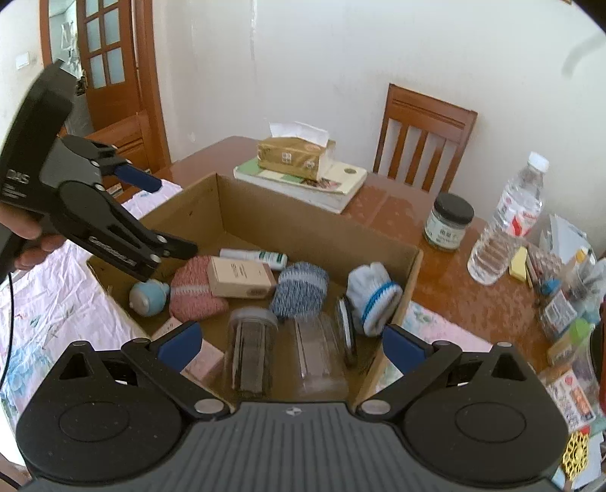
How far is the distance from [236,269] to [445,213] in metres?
0.316

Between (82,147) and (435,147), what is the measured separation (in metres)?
1.181

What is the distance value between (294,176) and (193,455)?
522 millimetres

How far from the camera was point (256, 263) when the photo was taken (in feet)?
1.146

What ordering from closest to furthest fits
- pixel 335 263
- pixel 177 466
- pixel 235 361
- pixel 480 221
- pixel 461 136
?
pixel 177 466
pixel 235 361
pixel 335 263
pixel 480 221
pixel 461 136

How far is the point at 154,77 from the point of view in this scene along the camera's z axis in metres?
1.517

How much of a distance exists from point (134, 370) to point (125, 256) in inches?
4.42

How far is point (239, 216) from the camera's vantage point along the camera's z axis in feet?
1.285

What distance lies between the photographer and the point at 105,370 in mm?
61

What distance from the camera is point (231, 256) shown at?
0.359m

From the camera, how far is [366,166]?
127.4cm

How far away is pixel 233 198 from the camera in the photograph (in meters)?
0.375

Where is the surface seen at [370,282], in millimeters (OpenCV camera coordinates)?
(79, 23, 283)

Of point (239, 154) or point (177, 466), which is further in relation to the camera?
point (239, 154)

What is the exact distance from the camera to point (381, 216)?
0.488 metres

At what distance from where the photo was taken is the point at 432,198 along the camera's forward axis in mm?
545

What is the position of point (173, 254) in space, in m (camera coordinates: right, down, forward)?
(-0.093, -0.004, 0.205)

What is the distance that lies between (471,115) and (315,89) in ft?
2.372

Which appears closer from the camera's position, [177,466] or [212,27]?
[177,466]

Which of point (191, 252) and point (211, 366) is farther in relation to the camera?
point (211, 366)

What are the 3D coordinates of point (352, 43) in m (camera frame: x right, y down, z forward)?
(0.256, -0.929, 0.930)

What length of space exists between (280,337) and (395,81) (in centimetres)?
114.5

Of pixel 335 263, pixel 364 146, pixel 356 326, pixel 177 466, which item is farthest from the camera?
pixel 364 146
